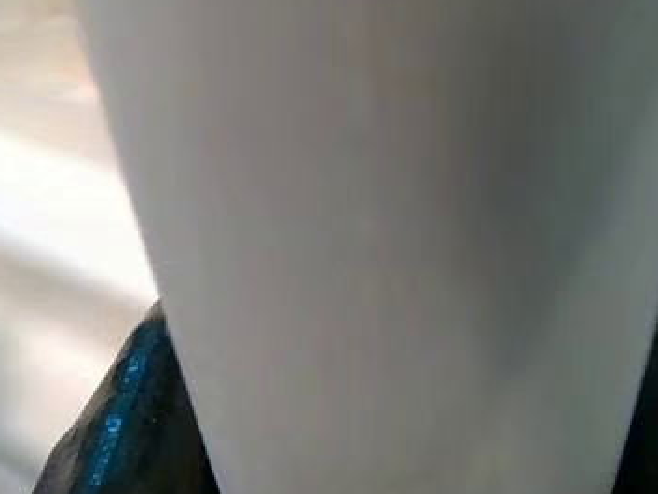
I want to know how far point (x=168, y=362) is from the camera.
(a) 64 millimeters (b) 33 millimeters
a
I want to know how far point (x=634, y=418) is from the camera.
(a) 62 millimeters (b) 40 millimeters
a
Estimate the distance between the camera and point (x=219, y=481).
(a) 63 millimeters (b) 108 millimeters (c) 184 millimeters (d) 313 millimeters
a
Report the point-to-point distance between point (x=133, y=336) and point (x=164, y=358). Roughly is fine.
5 millimeters
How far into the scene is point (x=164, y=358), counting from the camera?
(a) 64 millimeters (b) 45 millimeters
a
